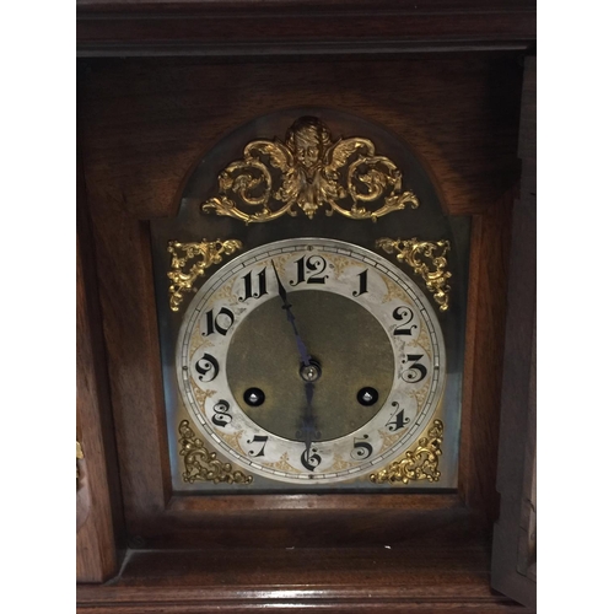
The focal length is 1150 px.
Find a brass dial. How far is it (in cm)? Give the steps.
Position in the image: (319, 377)
Edge pixels: (177, 355), (445, 367)
Apparent size = sqrt((445 - 177)^2 + (367 - 355)^2) = 268 px
Actual size ≈ 16.0 cm
Distance = focal length * actual size / apparent size = 1150 * 16.0 / 268 = 68.7 cm
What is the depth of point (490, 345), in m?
0.677
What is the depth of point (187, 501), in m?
0.715
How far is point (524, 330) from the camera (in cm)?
62.9
